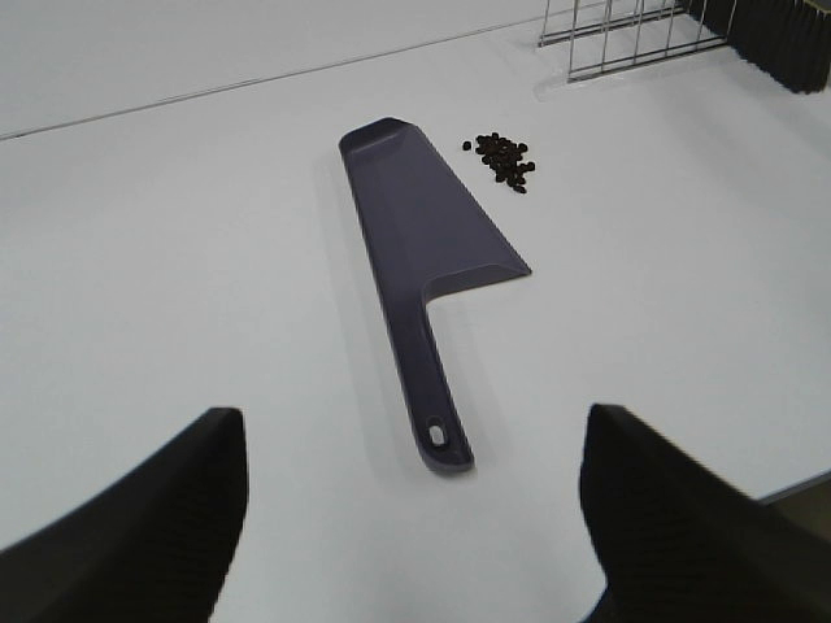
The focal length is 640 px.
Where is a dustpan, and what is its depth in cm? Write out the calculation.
Pixel: (422, 248)
Edge pixels: (382, 306), (528, 268)
Apparent size = √((528 - 382)² + (306 - 268)²) = 151 px
Real size ≈ 11.5 cm
Distance = focal length × real size / apparent size = 640 × 11.5 / 151 = 48.7 cm
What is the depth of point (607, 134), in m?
0.590
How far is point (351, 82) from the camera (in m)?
0.681
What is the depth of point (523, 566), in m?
0.350
